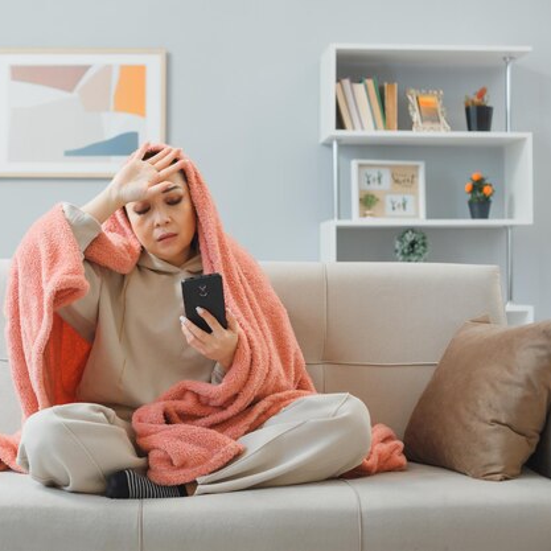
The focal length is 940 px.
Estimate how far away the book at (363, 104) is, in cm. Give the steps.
Endpoints: (358, 83), (369, 131)
True size ~ 19.0 cm
Size in pixels = sqrt((369 - 358)**2 + (131 - 83)**2) = 49 px
Distance from the camera = focal length * true size / size in pixels = 940 * 19.0 / 49 = 364.5 cm
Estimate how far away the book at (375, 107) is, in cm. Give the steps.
Endpoints: (369, 78), (381, 130)
True size ~ 20.5 cm
Size in pixels = sqrt((381 - 369)**2 + (130 - 78)**2) = 53 px
Distance from the camera = focal length * true size / size in pixels = 940 * 20.5 / 53 = 363.6 cm
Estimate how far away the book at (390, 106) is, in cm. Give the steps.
Endpoints: (390, 82), (391, 130)
True size ~ 18.7 cm
Size in pixels = sqrt((391 - 390)**2 + (130 - 82)**2) = 48 px
Distance from the camera = focal length * true size / size in pixels = 940 * 18.7 / 48 = 366.2 cm
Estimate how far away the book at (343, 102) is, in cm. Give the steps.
Endpoints: (336, 82), (349, 130)
True size ~ 19.1 cm
Size in pixels = sqrt((349 - 336)**2 + (130 - 82)**2) = 50 px
Distance from the camera = focal length * true size / size in pixels = 940 * 19.1 / 50 = 359.1 cm
